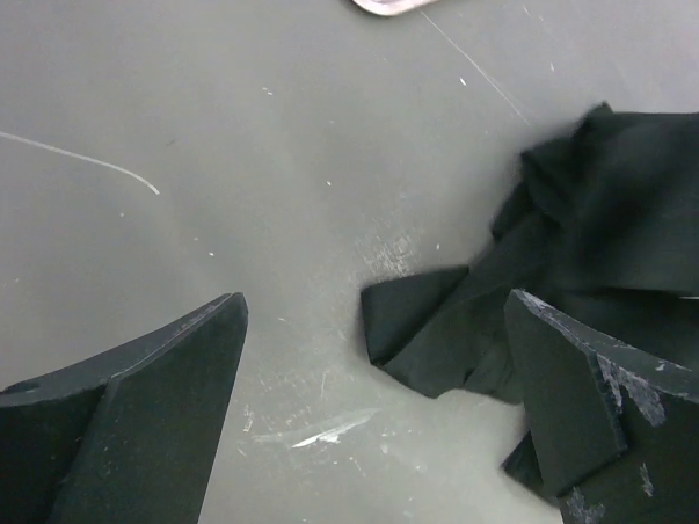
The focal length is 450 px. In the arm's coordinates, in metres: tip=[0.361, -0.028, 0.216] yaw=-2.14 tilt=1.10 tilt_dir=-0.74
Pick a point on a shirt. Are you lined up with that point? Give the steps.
Shirt: pixel (426, 317)
Where the gripper would land if lowered straight down: (291, 324)
Error right in the image ≈ 0.104 m
Error up in the image ≈ 0.006 m
Image right, in the arm's axes = (cos(yaw), sin(yaw)) = (cos(-2.14), sin(-2.14)) = (-0.539, -0.842)
Image up, in the arm's axes = (-sin(yaw), cos(yaw)) = (0.842, -0.539)
Move = error right × image right + error up × image up = 0.104 × (-0.539, -0.842) + 0.006 × (0.842, -0.539) = (-0.051, -0.091) m
Goal = tip + move = (0.361, -0.028) + (-0.051, -0.091) = (0.310, -0.119) m
Length of the move = √((-0.051)² + (-0.091)²) = 0.104 m
Lined up (within 0.02 m)? 0.104 ≥ 0.02, so no
